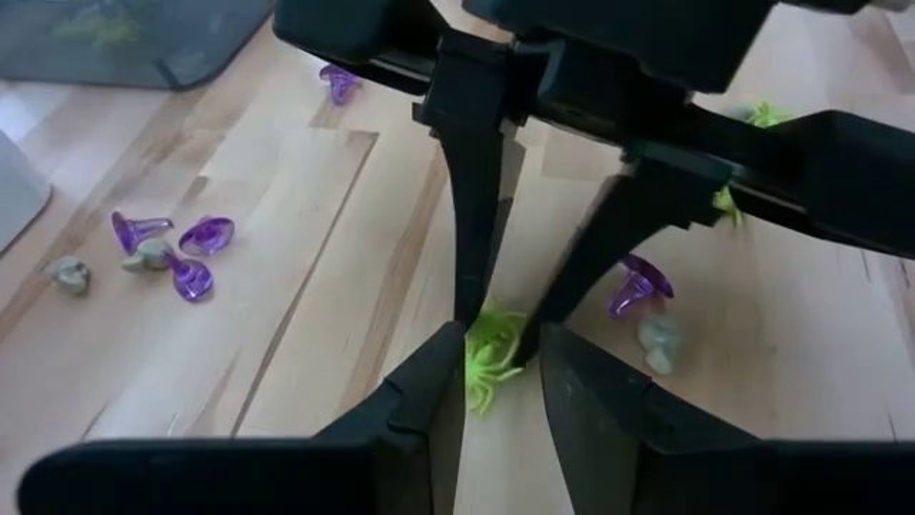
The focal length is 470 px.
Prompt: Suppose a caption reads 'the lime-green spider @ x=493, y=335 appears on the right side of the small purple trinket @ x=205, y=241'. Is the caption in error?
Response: No.

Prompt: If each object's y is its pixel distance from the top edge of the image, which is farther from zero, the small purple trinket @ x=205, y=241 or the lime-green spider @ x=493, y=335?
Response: The lime-green spider.

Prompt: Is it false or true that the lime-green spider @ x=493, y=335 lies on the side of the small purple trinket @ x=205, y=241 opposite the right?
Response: False.

